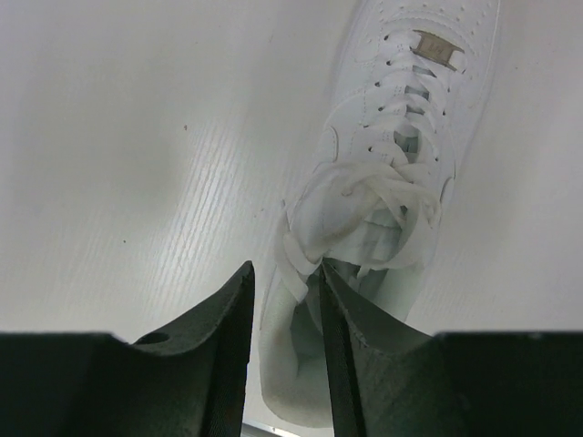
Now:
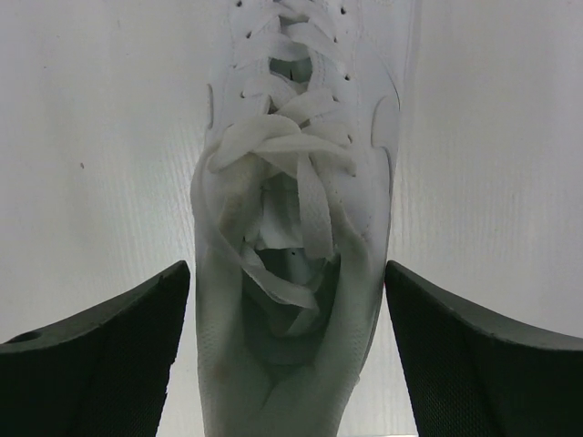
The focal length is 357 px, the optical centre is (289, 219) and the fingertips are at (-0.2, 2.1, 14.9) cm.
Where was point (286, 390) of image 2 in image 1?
[308, 369]
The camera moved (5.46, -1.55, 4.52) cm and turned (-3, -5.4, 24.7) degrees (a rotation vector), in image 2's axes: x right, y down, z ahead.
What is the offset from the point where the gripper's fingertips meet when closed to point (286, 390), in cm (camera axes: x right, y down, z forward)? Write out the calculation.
Same point in image 1: (308, 369)
Lens distortion: small
Corrected for the turn = (308, 369) rotated by (3, 5.4, -24.7) degrees = (398, 322)
Shift in x = 398 - 286 = 112 px
Pixels from centre = 398 - 289 = 109 px
Depth = (focal length * move right - pixels from centre * move ahead) / shift = (357 * 5.46 - 109 * 4.52) / 112 = (1949.22 - 492.68) / 112 = 1456.54 / 112 = 13.0 cm
Right of the camera = (x - centre x) * depth / focal length = (286 - 289) * 13.0 / 357 = -0.1 cm
Down from the camera = (y - centre y) * depth / focal length = (390 - 219) * 13.0 / 357 = 6.2 cm
Offset = (right, down, depth) - fingertips = (-0.1, 6.2, 13.0) - (-0.2, 2.1, 14.9) = (0.1, 4.1, -1.9) cm
Is that point where the fingertips would close? maybe
